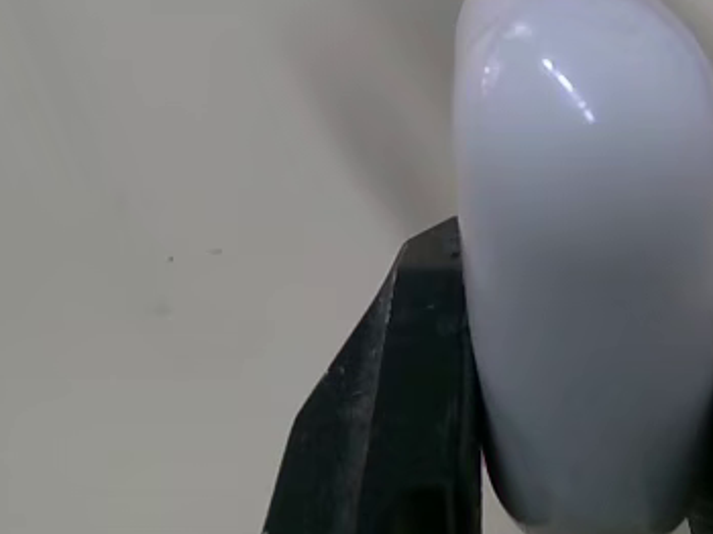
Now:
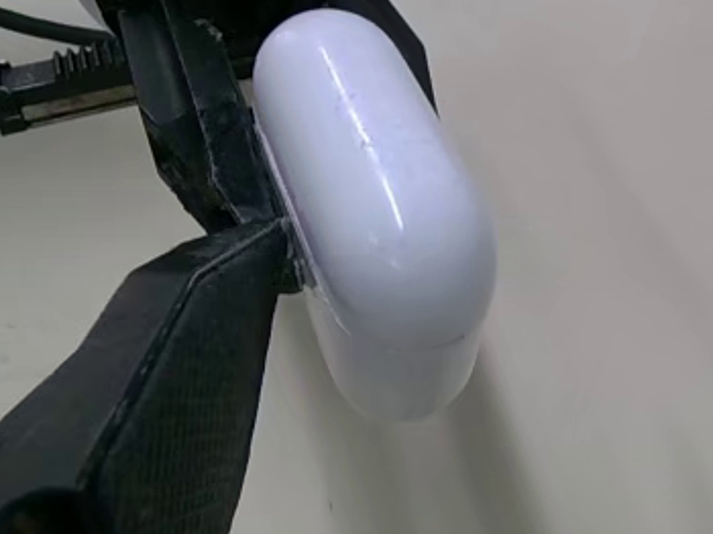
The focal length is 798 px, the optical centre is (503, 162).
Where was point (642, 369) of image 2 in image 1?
hidden
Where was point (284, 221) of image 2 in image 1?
on the gripper
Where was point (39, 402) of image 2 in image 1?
on the gripper
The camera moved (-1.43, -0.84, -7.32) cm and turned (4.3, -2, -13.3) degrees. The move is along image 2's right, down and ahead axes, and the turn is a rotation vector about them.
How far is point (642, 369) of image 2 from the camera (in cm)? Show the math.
Same point in image 1: hidden, so can't triangulate
Estimated depth ≈ 24.5 cm
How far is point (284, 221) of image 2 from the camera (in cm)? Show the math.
Same point in image 1: it moves with the camera, so can't triangulate
Estimated depth ≈ 9.0 cm
